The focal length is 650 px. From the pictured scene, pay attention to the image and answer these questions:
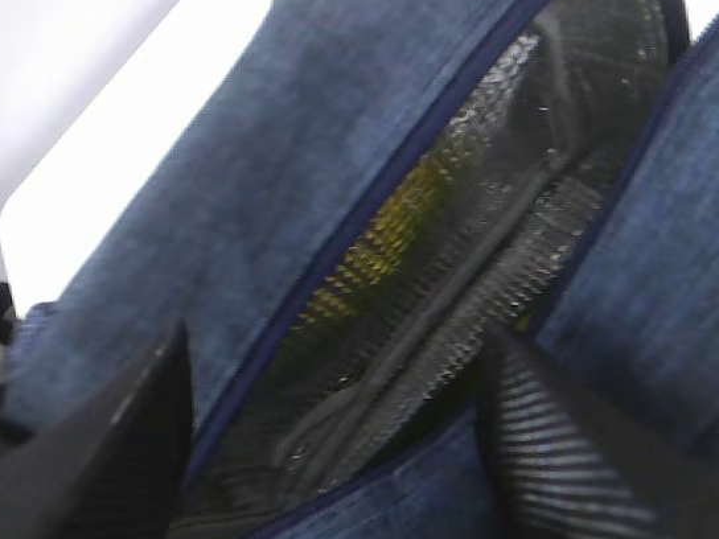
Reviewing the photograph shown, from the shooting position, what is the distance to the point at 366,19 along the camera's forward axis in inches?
6.31

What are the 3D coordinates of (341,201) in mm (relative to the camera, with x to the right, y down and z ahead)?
(-5, -17, 165)

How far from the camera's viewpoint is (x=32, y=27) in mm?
573

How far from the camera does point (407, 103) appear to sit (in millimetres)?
158

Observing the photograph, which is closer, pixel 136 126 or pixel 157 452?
pixel 157 452

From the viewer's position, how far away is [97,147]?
2.002ft

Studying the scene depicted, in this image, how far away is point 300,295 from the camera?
0.170 meters

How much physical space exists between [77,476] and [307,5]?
0.131 metres

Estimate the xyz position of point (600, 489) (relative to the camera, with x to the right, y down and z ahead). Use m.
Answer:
(0.027, 0.024, 0.075)

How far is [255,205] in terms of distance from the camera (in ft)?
0.548

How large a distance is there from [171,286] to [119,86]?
53.0cm

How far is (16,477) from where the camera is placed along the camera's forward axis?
73mm

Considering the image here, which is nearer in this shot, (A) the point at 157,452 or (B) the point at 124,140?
(A) the point at 157,452

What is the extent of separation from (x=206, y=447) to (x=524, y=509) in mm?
100

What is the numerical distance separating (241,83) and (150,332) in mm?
70

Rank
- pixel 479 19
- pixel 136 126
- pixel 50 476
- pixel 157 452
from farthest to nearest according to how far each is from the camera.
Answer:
pixel 136 126, pixel 479 19, pixel 157 452, pixel 50 476

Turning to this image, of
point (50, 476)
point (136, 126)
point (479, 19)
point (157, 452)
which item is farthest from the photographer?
point (136, 126)

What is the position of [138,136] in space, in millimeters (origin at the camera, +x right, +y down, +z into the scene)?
(-200, -120, 575)

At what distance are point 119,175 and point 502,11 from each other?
1.600ft

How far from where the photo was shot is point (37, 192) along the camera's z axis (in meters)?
0.644

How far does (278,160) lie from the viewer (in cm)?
16.6

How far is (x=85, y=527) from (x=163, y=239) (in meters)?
0.105
